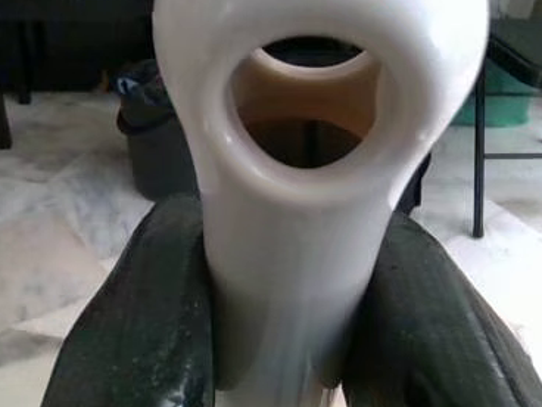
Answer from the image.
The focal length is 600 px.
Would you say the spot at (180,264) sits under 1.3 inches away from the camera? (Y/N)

N

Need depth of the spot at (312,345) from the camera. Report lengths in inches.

That's 2.9 inches.

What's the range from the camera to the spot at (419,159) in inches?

2.4 inches from the camera.

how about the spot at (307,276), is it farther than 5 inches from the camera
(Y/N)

N

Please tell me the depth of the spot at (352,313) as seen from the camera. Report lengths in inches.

Somewhere near 2.9 inches.

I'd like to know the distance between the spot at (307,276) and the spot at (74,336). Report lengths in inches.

1.4 inches or so.

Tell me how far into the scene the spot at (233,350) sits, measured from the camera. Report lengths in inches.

The camera is 3.1 inches from the spot at (233,350).

